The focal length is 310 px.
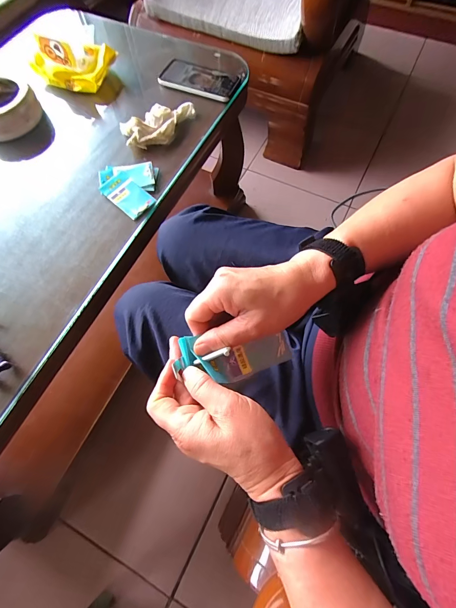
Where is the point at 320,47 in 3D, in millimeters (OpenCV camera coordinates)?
(275, -762, 913)

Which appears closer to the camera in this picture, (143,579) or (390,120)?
(143,579)

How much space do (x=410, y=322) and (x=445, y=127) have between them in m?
1.519

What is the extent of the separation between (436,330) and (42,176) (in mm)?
965

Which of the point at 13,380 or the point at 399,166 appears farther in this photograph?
the point at 399,166

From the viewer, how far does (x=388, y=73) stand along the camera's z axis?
1.318 m

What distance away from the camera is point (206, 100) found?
63.6cm

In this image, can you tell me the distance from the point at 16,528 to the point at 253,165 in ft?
4.097

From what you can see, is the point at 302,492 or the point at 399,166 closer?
the point at 302,492

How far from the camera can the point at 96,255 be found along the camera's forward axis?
50.3 cm

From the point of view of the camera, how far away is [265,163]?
1.164 metres

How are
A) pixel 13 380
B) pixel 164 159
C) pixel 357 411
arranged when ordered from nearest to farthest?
pixel 357 411 → pixel 13 380 → pixel 164 159

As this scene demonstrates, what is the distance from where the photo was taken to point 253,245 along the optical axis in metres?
0.448

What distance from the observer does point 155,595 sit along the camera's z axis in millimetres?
684

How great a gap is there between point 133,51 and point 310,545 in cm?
89.2

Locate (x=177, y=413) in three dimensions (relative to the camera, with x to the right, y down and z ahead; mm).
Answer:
(-42, 91, 255)

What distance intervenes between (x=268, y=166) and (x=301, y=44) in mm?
364

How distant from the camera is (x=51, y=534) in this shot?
2.480 feet

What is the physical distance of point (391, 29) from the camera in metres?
1.454

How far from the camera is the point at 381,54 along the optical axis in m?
1.549

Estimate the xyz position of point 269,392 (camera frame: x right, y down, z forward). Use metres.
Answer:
(0.052, 0.110, 0.382)

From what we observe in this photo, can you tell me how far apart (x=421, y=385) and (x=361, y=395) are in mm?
79

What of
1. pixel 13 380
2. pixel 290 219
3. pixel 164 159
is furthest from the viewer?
pixel 290 219
